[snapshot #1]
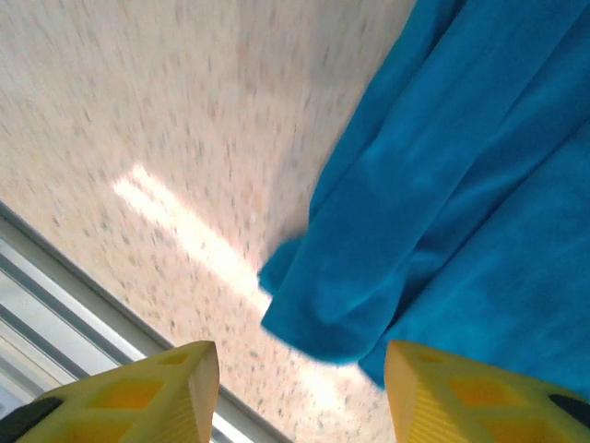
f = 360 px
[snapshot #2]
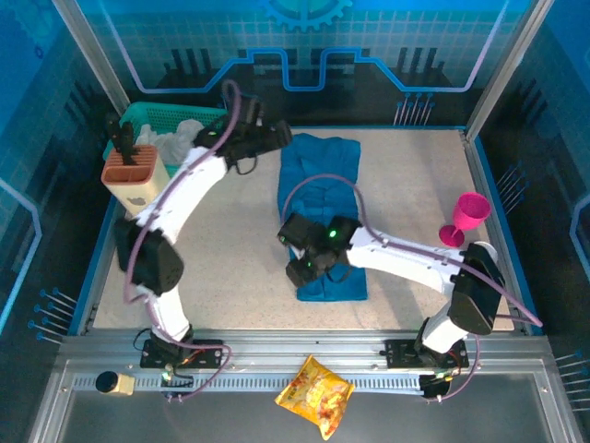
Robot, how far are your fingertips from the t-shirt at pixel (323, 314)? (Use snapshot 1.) 9.8 cm
